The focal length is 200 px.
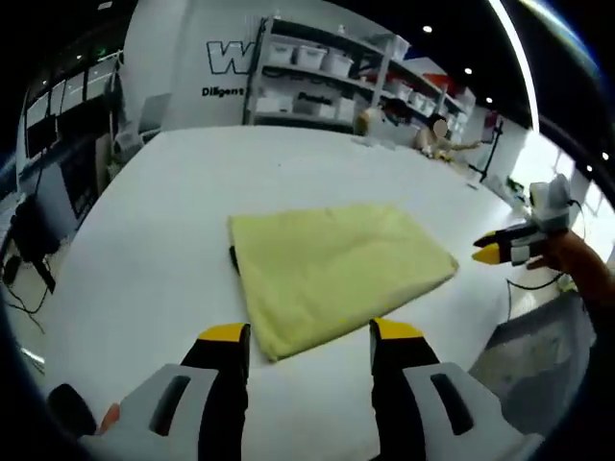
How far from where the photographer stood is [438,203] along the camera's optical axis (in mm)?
569

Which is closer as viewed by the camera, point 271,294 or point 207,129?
point 271,294

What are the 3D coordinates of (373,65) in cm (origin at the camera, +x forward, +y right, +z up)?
(231.6, 95.7, 256.0)

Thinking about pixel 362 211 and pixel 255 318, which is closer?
pixel 255 318

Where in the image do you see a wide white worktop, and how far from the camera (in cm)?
(144,250), 21.8 cm

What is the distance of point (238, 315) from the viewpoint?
189 millimetres

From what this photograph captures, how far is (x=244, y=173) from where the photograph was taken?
1.498 ft

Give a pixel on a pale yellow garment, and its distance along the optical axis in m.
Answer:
(336, 271), 0.265 m

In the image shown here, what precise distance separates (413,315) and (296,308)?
0.15 meters

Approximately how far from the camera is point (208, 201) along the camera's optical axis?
0.34 m

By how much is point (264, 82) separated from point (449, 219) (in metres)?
2.60

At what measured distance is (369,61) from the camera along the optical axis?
89.61 inches

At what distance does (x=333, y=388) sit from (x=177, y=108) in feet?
9.13

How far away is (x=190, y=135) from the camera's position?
0.69 meters

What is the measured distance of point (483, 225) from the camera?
0.54 metres

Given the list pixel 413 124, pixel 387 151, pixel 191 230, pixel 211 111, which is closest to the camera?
pixel 191 230

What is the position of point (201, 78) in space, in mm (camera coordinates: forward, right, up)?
(1654, -1316, 1802)

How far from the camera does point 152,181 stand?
364mm

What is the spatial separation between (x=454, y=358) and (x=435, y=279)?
5.41 inches
